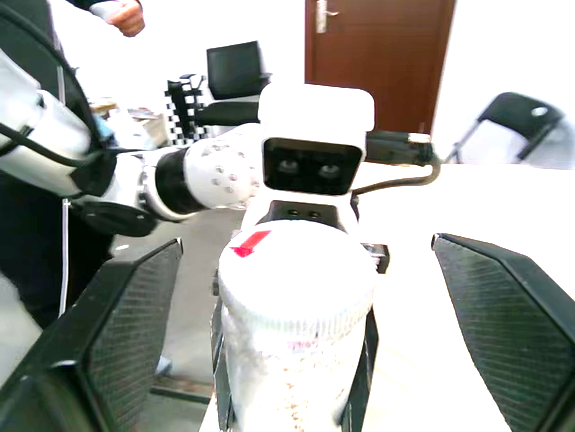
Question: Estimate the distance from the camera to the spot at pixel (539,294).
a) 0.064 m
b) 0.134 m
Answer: a)

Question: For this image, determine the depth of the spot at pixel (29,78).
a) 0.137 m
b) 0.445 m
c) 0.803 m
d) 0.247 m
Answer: d)

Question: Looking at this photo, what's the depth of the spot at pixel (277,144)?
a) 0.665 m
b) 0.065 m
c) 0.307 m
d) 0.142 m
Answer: d)

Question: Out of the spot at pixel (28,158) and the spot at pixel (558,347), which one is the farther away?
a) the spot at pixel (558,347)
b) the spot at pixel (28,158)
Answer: b)

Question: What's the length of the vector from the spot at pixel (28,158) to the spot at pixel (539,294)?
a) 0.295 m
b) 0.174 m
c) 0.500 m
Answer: a)

